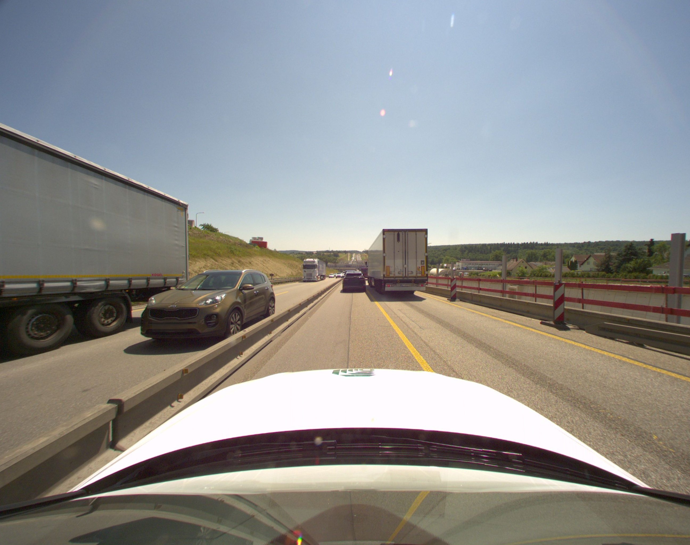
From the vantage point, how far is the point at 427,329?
6.67 metres

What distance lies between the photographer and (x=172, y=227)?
8.51 m

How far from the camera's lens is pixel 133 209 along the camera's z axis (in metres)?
6.97

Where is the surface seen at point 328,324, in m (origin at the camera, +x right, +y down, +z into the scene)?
(-0.62, 1.53, 7.42)

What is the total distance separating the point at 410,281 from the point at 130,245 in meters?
13.7

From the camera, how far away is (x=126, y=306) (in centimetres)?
688

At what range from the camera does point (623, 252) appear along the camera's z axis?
70.1 meters

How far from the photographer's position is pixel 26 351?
5.00 meters

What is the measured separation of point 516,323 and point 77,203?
11.1 meters

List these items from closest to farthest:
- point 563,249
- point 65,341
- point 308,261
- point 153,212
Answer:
point 65,341 < point 153,212 < point 563,249 < point 308,261

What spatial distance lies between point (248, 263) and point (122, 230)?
129 feet

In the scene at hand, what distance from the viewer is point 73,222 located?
18.0 ft

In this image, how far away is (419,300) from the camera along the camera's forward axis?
529 inches

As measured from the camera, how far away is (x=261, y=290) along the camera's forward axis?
25.3ft

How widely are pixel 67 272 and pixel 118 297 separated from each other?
1.39 metres

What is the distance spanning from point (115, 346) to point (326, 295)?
1176 centimetres

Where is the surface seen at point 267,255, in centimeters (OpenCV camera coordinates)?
(-2094, -387, 6535)

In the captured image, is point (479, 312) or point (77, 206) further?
point (479, 312)

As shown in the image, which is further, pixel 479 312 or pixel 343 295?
pixel 343 295

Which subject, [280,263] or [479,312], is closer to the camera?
[479,312]

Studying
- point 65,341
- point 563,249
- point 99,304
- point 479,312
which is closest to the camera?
point 65,341

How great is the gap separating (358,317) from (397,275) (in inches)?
258

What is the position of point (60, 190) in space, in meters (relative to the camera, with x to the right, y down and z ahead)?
(-5.93, -1.63, 5.30)
